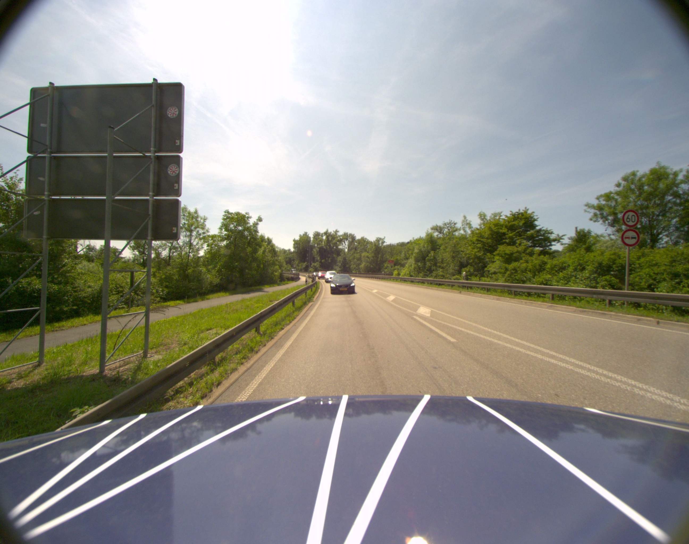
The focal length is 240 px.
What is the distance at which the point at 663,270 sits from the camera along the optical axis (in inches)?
347

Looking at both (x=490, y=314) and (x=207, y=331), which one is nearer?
(x=207, y=331)

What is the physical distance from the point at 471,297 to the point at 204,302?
51.7 feet

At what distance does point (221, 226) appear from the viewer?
2094cm

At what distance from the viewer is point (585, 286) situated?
1071 cm

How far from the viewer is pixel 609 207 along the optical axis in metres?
28.4

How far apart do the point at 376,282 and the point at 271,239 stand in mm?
14222

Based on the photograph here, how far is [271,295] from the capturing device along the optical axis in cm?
1684

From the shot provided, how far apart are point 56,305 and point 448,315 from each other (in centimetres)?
1456

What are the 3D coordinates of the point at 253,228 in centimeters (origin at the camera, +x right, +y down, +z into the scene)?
(-845, -422, 2224)

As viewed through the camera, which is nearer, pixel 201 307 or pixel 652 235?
pixel 201 307

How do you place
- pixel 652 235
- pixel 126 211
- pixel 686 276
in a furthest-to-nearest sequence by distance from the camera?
pixel 652 235, pixel 686 276, pixel 126 211

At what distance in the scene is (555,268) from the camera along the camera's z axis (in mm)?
12540

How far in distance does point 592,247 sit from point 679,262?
3470 cm

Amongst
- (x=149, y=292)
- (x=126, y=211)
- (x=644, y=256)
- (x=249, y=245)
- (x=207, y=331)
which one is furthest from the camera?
(x=249, y=245)

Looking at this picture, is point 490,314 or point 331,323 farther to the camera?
point 490,314

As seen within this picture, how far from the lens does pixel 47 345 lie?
699 centimetres

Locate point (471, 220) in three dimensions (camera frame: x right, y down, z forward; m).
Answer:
(14.27, -6.17, 27.57)

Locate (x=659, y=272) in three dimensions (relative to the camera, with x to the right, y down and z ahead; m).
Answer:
(11.37, -0.08, 8.78)

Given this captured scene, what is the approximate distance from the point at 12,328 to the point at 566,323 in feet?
58.2

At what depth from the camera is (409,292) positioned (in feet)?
58.2

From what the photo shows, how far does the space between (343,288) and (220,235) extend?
1267 centimetres

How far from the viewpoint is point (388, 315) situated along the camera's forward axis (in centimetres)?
916
